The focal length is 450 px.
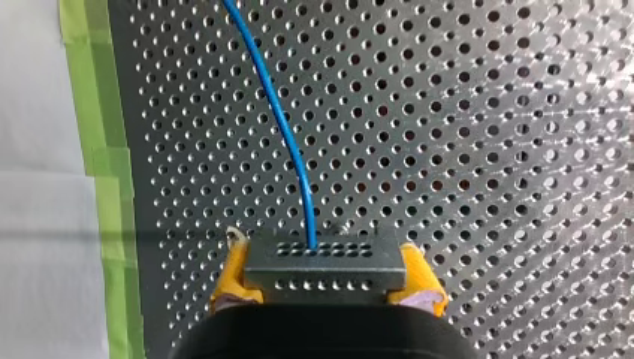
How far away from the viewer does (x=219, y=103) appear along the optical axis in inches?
15.09

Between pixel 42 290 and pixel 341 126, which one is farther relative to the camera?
pixel 42 290

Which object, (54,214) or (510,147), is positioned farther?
(54,214)

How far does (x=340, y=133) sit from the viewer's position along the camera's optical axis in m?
0.363

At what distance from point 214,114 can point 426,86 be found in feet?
0.582

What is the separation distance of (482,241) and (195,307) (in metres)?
0.265

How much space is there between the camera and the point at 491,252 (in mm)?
351

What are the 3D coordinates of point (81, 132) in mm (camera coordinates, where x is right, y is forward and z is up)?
(-222, 423, 56)

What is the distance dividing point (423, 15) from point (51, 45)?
33.2 cm

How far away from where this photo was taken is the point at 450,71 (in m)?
0.334

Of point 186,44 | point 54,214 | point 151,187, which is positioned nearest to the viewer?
point 186,44

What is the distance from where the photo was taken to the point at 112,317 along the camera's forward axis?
1.489 ft

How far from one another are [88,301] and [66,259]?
48 mm

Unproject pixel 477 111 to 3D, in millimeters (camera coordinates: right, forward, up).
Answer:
(118, 335, 60)

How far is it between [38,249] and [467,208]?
0.427 m

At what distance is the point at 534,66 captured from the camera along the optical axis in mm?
320

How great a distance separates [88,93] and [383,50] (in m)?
0.269

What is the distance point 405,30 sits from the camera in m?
0.341

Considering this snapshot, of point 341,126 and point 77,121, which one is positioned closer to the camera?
point 341,126

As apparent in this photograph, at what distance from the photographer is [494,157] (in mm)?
341

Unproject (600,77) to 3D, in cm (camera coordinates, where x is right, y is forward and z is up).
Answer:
(19.4, 31.2, 7.9)

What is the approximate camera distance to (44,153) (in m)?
0.439

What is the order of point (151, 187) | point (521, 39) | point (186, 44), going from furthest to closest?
point (151, 187) → point (186, 44) → point (521, 39)
